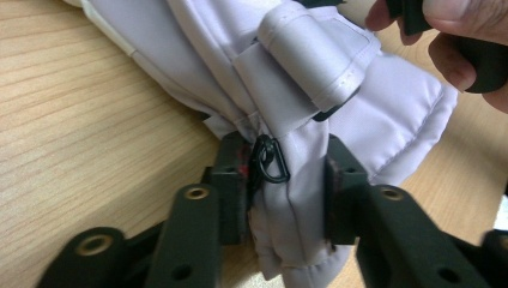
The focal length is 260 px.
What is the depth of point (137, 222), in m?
0.096
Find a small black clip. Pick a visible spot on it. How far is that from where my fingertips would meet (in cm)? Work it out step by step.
Where the fingertips would meet: at (276, 161), depth ≈ 11.4 cm
Small black clip: at (270, 161), depth ≈ 8.7 cm
Ahead = object depth − fingertip depth = 8.7 − 11.4 = -2.7 cm
Right of the fingertips ≈ -0.4 cm
Down from the fingertips ≈ -0.2 cm
Distance = √(ahead² + right² + down²) = √((-2.7)² + (-0.4)² + (-0.2)²) = 2.7 cm
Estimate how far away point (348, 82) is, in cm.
7.3
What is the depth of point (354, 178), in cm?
7.6
